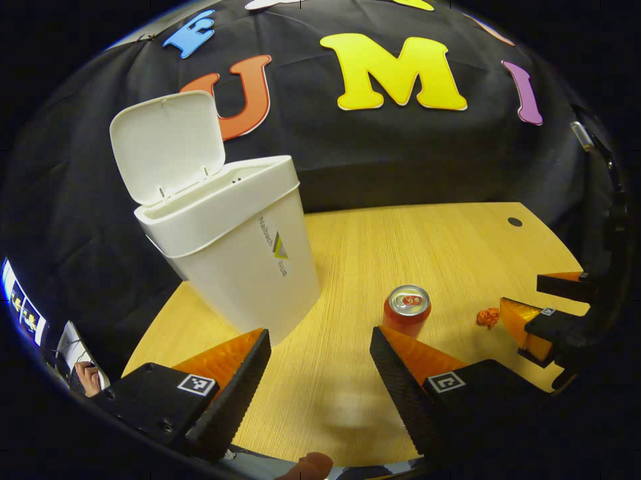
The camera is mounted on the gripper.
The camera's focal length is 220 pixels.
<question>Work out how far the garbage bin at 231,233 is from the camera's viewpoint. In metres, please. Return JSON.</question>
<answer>{"result_m": 0.202}</answer>
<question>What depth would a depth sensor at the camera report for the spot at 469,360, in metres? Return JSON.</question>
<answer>{"result_m": 0.219}</answer>
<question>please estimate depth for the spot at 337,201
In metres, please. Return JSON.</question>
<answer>{"result_m": 0.627}</answer>
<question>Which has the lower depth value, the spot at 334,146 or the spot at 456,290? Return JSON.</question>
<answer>{"result": "spot at 456,290"}</answer>
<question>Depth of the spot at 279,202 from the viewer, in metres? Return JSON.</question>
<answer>{"result_m": 0.250}</answer>
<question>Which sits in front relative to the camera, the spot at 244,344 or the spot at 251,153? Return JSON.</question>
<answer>{"result": "spot at 244,344"}</answer>
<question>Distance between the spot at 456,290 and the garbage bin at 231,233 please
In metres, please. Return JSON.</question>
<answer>{"result_m": 0.403}</answer>
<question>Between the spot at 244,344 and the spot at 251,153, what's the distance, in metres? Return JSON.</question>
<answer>{"result_m": 0.565}</answer>
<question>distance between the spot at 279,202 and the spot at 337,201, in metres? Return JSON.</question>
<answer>{"result_m": 0.398}</answer>
